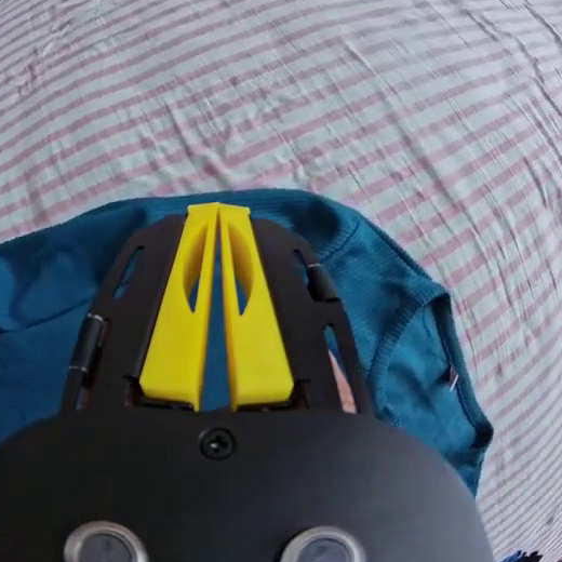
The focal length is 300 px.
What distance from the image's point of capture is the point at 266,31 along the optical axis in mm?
350

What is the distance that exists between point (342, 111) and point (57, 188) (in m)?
0.41

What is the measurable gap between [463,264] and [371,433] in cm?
38.3

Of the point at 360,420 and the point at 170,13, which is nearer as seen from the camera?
the point at 360,420

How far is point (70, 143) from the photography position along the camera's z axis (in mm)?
316

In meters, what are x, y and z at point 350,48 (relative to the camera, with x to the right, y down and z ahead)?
(0.122, -0.335, 0.359)

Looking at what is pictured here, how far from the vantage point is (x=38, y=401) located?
11.86 inches

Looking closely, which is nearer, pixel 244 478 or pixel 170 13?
pixel 244 478

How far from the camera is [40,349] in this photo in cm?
30.2

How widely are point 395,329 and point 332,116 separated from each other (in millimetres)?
278

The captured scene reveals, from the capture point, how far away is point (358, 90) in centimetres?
36.2

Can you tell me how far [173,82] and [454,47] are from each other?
0.48 meters

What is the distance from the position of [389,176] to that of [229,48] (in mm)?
294

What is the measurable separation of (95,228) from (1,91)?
36.8cm

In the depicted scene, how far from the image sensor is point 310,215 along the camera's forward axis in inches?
13.38

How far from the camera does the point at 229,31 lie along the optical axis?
0.34 metres

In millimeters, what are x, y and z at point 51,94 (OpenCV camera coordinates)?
(-349, -273, 308)

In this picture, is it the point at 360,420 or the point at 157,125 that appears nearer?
the point at 360,420

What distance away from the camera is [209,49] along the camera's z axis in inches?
13.32

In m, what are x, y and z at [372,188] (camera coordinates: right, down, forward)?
(0.120, -0.112, 0.367)

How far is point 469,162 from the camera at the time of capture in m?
0.38
